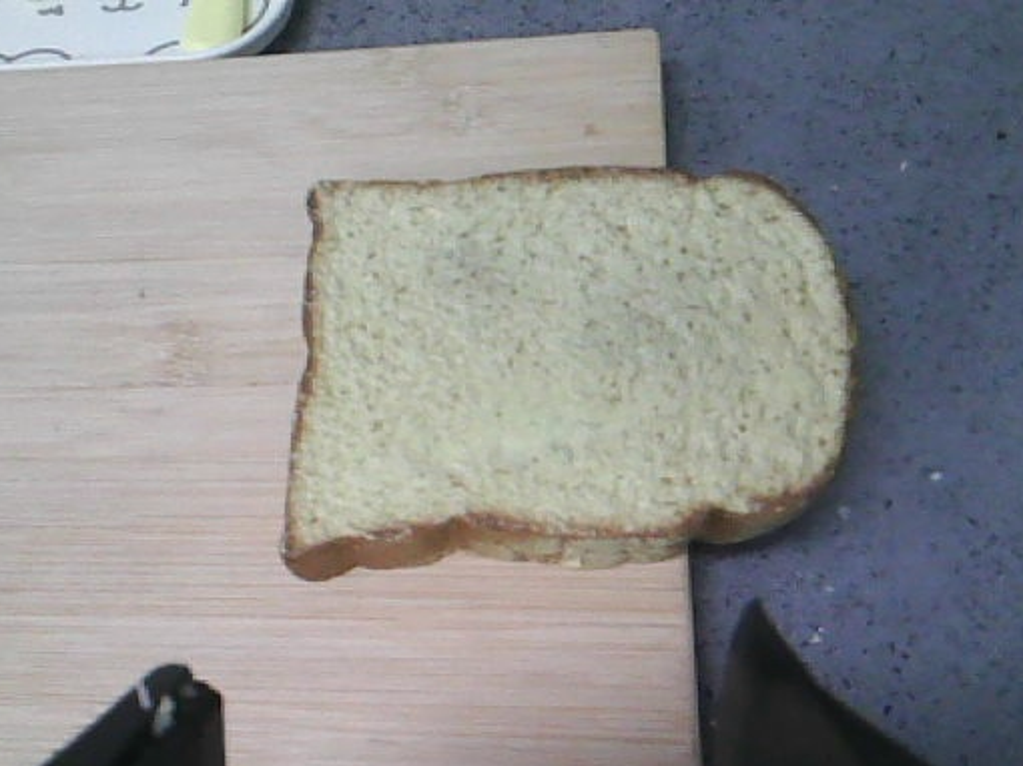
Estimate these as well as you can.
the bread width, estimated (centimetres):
13.9
